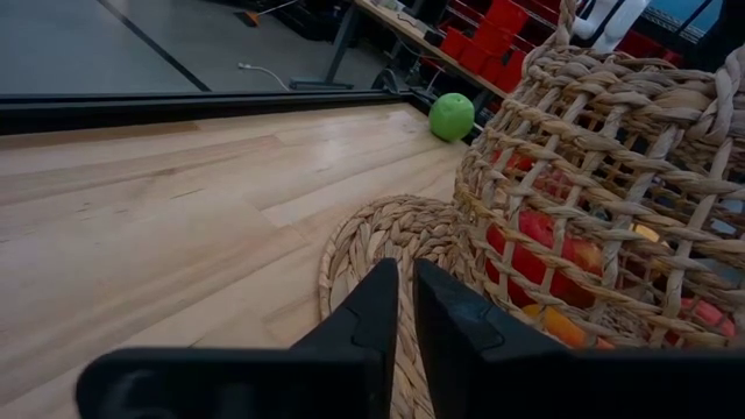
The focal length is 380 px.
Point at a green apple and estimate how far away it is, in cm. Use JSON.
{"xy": [452, 114], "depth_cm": 66.0}
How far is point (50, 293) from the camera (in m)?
0.191
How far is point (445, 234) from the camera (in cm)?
39.7
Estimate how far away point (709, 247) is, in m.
0.155
